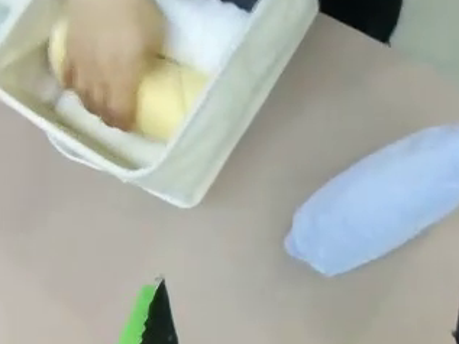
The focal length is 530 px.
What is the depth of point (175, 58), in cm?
50.8
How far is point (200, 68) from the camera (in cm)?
50.5
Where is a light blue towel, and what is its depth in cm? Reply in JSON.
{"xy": [406, 187], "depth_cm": 41.0}
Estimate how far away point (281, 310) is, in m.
0.514
